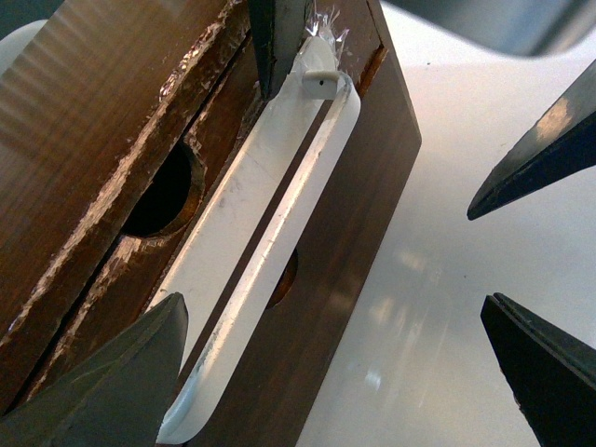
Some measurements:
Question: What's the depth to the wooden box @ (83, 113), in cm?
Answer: 14.0 centimetres

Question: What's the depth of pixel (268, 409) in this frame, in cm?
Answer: 21.6 centimetres

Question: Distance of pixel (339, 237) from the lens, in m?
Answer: 0.241 metres

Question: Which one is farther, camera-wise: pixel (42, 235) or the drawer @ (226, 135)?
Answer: the drawer @ (226, 135)

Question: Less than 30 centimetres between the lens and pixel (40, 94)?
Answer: yes

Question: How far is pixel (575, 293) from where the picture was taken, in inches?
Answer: 9.1 inches

